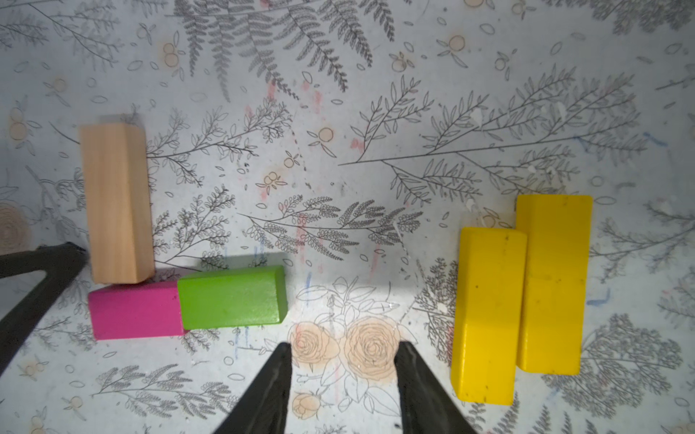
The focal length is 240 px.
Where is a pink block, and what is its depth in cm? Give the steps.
Position in the image: (134, 311)
Endpoints: (134, 285), (137, 337)
Apparent size = √((137 - 134)² + (337 - 285)²) = 52 px
Physical size ≈ 3.0 cm
Depth = focal length × physical size / apparent size = 240 × 3.0 / 52 = 13.8 cm
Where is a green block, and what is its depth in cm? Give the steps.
Position in the image: (228, 297)
Endpoints: (180, 301), (285, 294)
Apparent size = √((285 - 180)² + (301 - 294)²) = 105 px
Physical size ≈ 6.3 cm
Depth = focal length × physical size / apparent size = 240 × 6.3 / 105 = 14.4 cm
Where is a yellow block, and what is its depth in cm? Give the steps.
Position in the image: (493, 249)
Endpoints: (480, 402), (494, 228)
Apparent size = √((494 - 480)² + (402 - 228)²) = 175 px
Physical size ≈ 9.1 cm
Depth = focal length × physical size / apparent size = 240 × 9.1 / 175 = 12.5 cm
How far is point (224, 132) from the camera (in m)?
0.15
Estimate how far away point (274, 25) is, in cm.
14.8
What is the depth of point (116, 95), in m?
0.16
